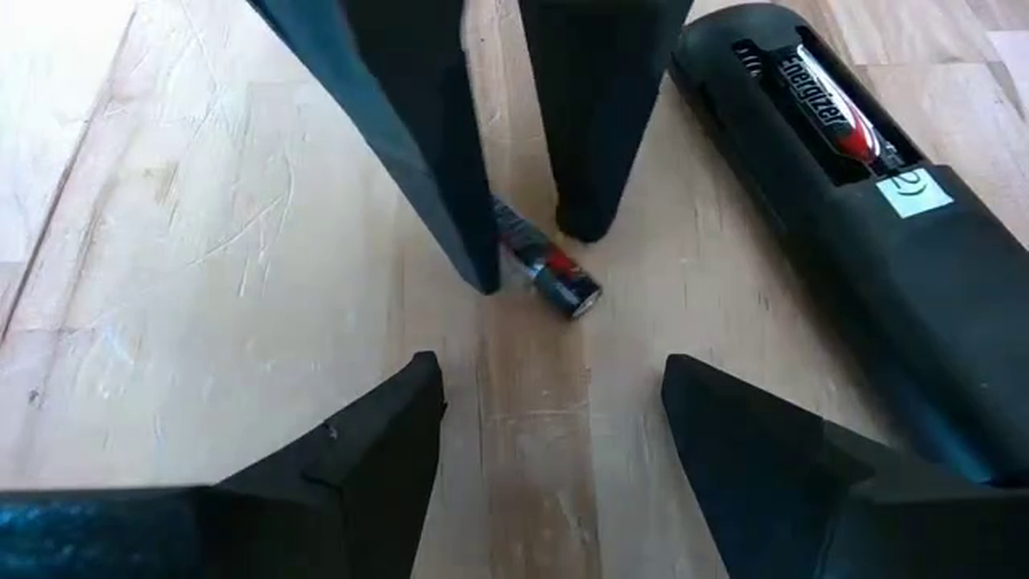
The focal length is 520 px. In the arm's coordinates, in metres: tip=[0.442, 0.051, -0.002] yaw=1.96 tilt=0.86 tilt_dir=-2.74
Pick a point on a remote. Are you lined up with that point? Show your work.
Remote: pixel (870, 192)
Where the gripper would land if lowered vertically: (561, 386)
Error right in the image ≈ 0.066 m
Error up in the image ≈ 0.035 m
Image right, in the arm's axes = (cos(yaw), sin(yaw)) = (cos(1.96), sin(1.96)) = (-0.379, 0.925)
Image up, in the arm's axes = (-sin(yaw), cos(yaw)) = (-0.925, -0.379)
Move = error right * image right + error up * image up = 0.066 * (-0.379, 0.925) + 0.035 * (-0.925, -0.379) = (-0.057, 0.048) m
New position = tip + move = (0.442, 0.051) + (-0.057, 0.048) = (0.385, 0.099) m
Distance to move = sqrt((-0.057)^2 + 0.048^2) = 0.075 m
Lined up (within 0.02 m)? 0.075 >= 0.02, so no
